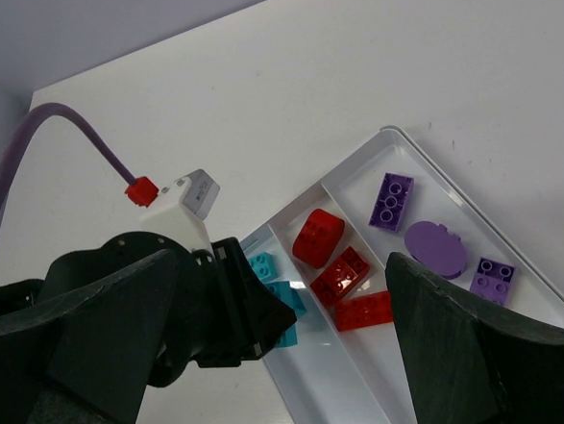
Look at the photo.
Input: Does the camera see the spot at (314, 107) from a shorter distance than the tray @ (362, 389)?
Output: no
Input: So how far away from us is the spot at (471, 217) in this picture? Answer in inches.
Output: 14.9 inches
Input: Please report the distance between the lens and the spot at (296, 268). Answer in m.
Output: 0.423 meters
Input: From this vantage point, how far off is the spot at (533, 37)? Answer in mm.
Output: 418 millimeters
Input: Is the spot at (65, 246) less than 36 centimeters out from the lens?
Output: no
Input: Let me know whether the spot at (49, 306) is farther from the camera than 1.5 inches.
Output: yes
